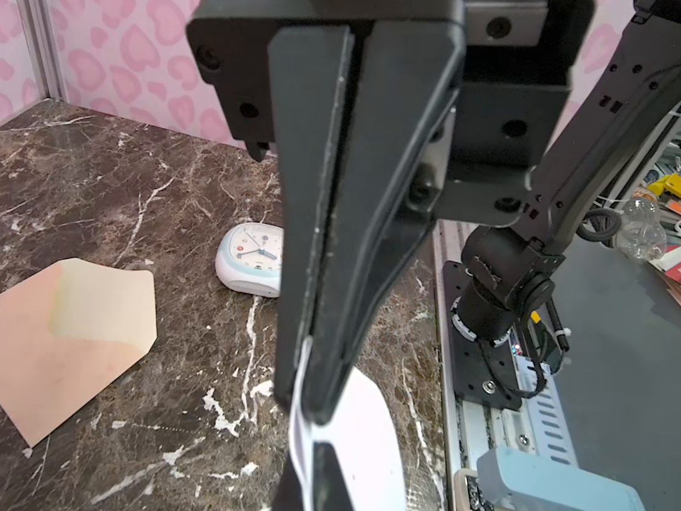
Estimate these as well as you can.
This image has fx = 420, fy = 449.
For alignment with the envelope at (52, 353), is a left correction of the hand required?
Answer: Yes.
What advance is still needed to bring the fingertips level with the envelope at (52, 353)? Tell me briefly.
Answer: 24.8 cm from the fingertips.
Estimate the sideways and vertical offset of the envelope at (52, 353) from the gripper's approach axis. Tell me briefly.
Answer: Go 24.1 cm to the left and 19.2 cm down.
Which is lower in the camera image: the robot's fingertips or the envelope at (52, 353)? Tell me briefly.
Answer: In the camera image, the robot's fingertips appear lower than the envelope at (52, 353).
